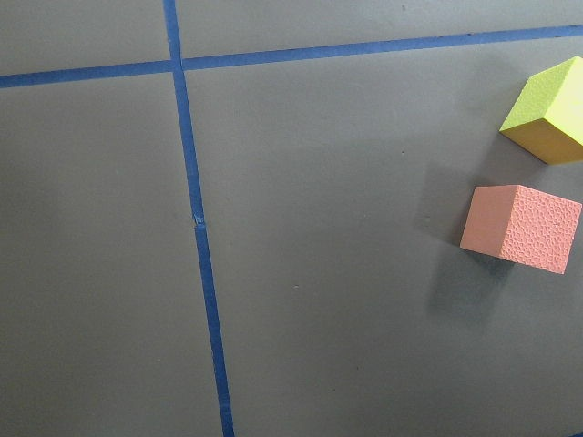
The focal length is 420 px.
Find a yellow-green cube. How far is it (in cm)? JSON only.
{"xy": [543, 122], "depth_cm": 34.1}
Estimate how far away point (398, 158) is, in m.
0.382
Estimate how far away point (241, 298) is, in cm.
37.1
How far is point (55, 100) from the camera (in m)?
0.346
